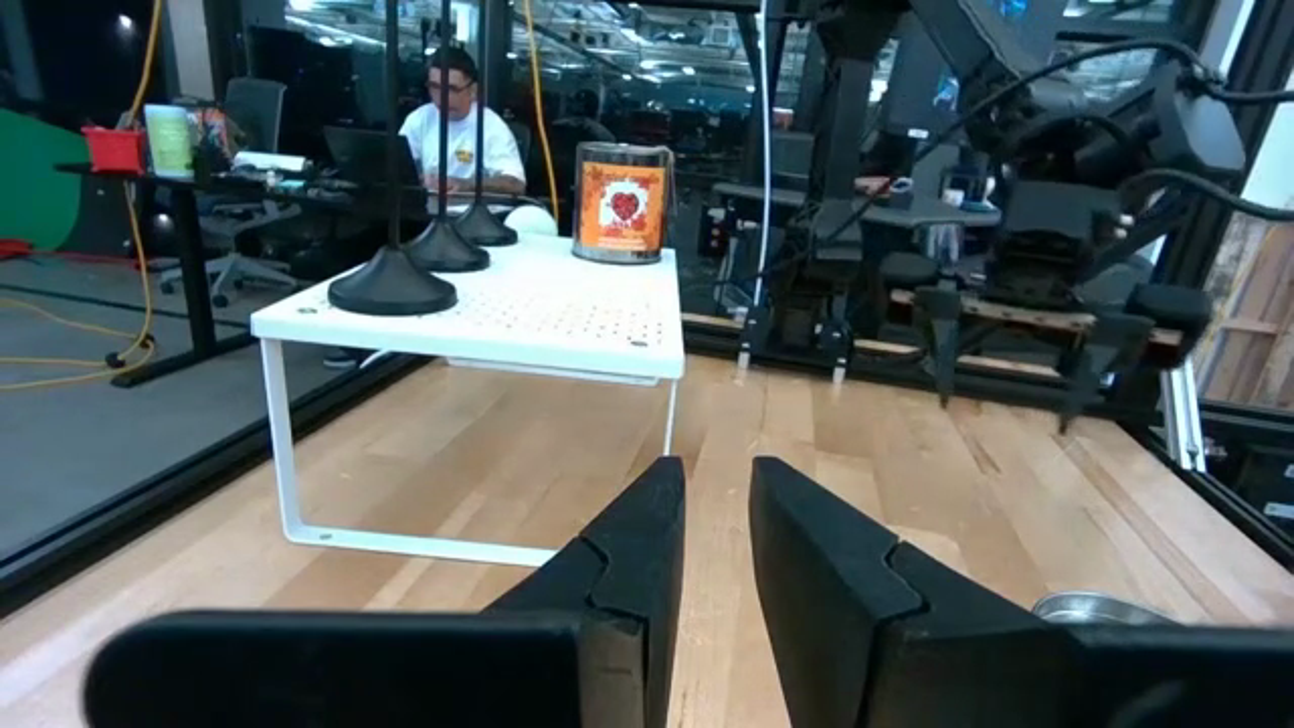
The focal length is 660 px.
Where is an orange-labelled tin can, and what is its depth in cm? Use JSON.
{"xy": [627, 172], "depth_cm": 51.6}
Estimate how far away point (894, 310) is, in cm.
47.6
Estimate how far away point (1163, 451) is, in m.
0.624
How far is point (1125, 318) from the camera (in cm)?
38.7
